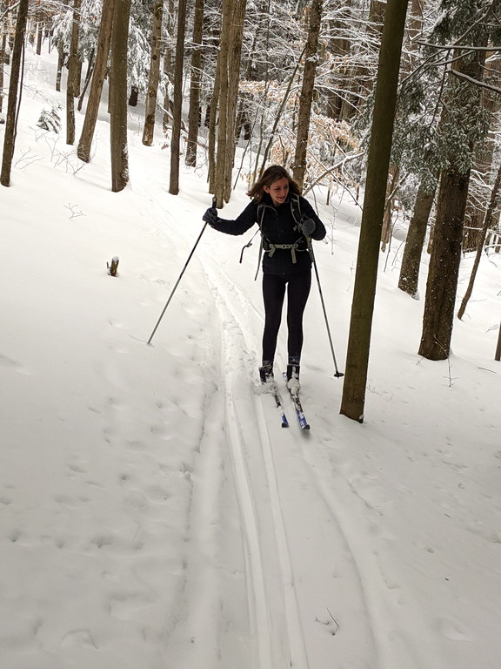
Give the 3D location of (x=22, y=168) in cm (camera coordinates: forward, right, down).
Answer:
(1000, -469, -340)

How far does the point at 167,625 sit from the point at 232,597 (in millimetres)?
425

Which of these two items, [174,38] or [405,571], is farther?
[174,38]

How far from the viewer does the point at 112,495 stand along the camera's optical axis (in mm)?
3139

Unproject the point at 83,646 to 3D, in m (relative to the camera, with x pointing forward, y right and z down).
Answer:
(2.11, -0.73, 1.35)

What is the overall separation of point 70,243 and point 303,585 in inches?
248

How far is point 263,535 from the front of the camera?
3174mm

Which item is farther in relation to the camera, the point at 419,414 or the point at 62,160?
the point at 62,160

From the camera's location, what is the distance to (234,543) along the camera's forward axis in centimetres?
308

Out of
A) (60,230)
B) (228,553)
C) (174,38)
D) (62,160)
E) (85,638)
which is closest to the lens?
(85,638)

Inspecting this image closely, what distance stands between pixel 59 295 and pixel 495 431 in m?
5.70

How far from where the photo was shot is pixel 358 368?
5.13 meters

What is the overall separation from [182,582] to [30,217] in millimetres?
6777

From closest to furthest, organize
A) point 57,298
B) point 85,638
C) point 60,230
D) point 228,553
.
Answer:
1. point 85,638
2. point 228,553
3. point 57,298
4. point 60,230

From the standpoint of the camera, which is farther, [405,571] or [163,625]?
[405,571]

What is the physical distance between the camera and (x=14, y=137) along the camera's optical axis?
27.2ft

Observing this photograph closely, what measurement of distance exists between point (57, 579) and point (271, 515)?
147 centimetres

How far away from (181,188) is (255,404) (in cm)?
1473

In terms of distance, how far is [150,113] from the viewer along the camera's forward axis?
2400cm

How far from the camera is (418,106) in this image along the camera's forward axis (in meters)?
6.43

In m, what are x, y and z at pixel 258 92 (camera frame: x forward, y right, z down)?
(19.11, 0.32, -9.48)

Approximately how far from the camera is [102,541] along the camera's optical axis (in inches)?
108

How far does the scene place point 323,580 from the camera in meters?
2.88
